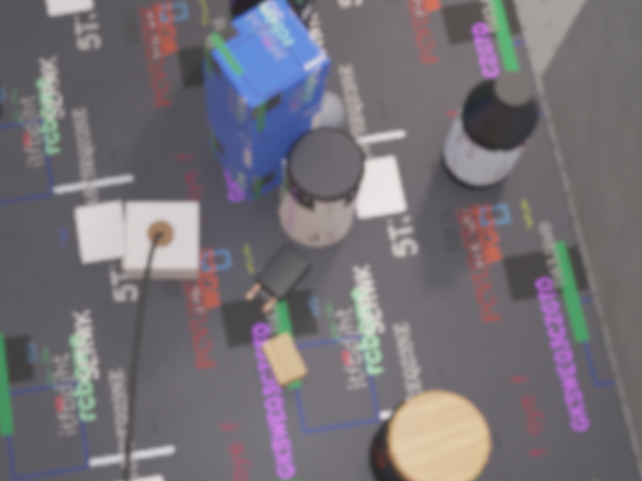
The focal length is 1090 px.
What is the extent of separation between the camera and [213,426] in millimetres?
934

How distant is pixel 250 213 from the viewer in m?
1.00

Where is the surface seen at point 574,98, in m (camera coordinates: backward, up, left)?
(-1.858, 0.230, -0.410)

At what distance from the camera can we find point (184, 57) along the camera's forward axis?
3.420ft

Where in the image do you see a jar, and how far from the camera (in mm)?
(428, 448), 822 mm

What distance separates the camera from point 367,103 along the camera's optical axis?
104.0 centimetres

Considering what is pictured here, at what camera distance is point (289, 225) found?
3.178 feet

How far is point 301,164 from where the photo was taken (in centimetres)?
88.4

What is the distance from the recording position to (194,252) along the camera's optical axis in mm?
946

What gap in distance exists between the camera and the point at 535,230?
3.317ft

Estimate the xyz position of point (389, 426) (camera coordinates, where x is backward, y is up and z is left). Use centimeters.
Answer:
(-84.2, -14.3, -5.2)
